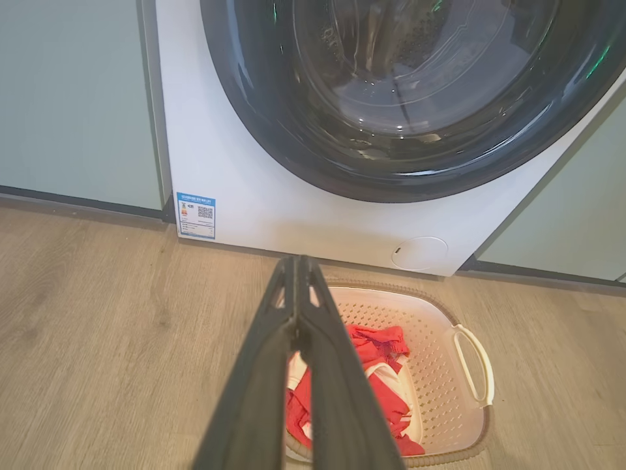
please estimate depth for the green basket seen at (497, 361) not in frame
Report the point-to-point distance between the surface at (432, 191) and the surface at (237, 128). 303 mm
